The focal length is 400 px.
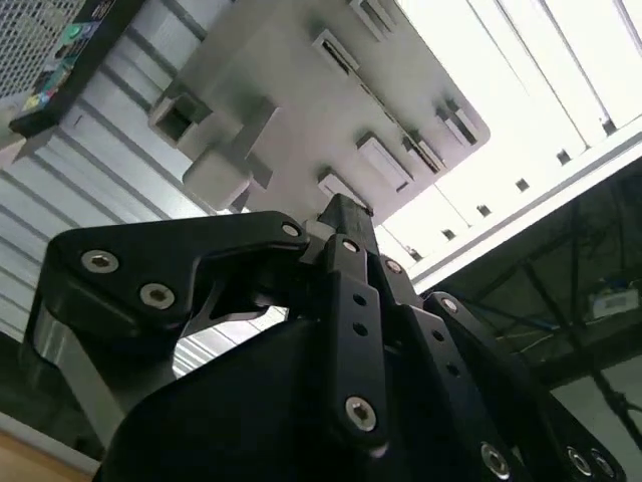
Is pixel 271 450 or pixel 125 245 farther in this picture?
pixel 125 245

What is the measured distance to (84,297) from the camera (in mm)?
69

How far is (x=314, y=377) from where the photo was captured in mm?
75

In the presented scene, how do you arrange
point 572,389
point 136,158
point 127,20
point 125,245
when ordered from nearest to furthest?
1. point 125,245
2. point 127,20
3. point 136,158
4. point 572,389

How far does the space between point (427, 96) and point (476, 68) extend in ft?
0.141

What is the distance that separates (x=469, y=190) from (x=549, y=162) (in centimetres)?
7.1

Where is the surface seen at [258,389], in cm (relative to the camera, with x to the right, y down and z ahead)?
(-1.1, 2.7, 7.0)

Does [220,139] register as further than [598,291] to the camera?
No

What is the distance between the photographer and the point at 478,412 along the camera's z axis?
2.99 inches

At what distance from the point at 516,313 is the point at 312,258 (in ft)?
5.048

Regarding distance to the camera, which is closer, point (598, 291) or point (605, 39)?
point (605, 39)

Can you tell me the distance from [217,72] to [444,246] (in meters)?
0.266

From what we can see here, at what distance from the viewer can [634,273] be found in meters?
1.361

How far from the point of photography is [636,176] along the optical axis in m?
1.180

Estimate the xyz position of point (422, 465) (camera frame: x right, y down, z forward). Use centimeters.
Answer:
(1.8, 4.0, 6.9)

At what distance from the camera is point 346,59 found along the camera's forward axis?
0.963 ft

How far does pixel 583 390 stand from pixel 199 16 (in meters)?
1.896

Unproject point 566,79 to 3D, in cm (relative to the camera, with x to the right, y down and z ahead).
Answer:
(19.7, -12.6, 31.5)

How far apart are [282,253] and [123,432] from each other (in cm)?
6.3

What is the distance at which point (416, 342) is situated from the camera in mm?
91

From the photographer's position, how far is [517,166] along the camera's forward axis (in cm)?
35.5

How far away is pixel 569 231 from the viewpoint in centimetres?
127.7

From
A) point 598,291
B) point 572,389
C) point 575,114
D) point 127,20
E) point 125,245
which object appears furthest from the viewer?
point 572,389
